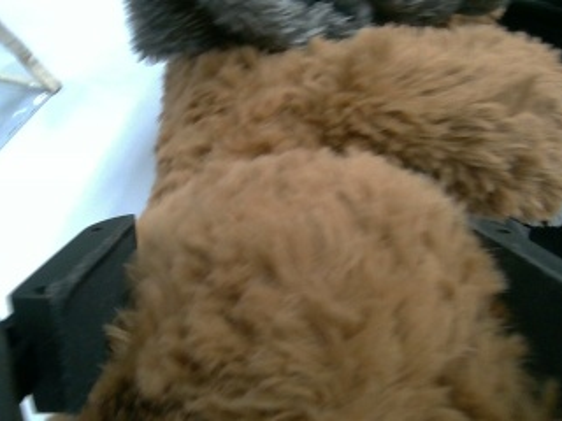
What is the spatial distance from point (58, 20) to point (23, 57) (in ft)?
0.365

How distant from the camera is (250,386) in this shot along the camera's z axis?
6.4 centimetres

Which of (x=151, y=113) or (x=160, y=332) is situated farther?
(x=151, y=113)

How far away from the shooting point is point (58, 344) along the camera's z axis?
0.194 feet

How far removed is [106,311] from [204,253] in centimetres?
2.2

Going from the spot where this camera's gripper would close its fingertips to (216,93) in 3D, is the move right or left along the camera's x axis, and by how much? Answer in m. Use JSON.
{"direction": "left", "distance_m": 0.025}

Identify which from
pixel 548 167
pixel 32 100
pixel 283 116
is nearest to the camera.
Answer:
pixel 548 167

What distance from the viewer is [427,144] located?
0.341ft

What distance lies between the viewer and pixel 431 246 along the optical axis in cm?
8.1

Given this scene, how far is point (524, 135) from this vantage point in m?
0.103

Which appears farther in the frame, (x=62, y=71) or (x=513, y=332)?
(x=62, y=71)

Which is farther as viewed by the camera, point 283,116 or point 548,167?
point 283,116

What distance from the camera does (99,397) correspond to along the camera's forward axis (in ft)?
0.221

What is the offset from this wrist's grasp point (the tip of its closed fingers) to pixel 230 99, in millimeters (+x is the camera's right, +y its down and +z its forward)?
(-19, -44, 11)

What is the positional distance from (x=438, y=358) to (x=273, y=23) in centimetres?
11.5

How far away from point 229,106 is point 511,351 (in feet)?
0.324

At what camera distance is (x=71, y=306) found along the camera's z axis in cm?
6.2

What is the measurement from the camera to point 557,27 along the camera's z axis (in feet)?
1.084

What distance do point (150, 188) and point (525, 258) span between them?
20.0 centimetres

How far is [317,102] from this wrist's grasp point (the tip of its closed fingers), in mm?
44

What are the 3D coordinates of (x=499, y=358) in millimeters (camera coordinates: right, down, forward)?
(40, 27, 72)

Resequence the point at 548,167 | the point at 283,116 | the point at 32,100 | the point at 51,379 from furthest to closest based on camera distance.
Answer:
the point at 32,100, the point at 283,116, the point at 548,167, the point at 51,379

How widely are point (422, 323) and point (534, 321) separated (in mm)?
22

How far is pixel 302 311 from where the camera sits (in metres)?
0.069

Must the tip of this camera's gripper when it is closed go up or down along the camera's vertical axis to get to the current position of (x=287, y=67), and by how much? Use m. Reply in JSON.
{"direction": "up", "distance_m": 0.055}

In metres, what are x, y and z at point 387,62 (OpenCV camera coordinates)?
(0.031, -0.044, 0.114)

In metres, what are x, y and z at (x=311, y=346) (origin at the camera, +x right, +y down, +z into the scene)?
(0.005, 0.023, 0.066)
